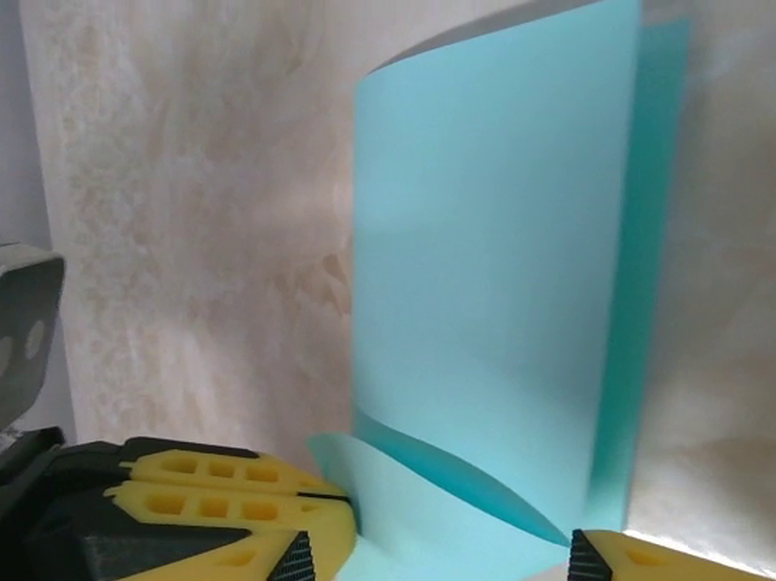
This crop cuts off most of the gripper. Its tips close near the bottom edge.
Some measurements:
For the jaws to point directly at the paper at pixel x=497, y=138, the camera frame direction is up.
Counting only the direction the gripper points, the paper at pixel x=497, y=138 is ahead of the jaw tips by 3 inches.
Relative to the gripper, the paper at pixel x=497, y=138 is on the right.
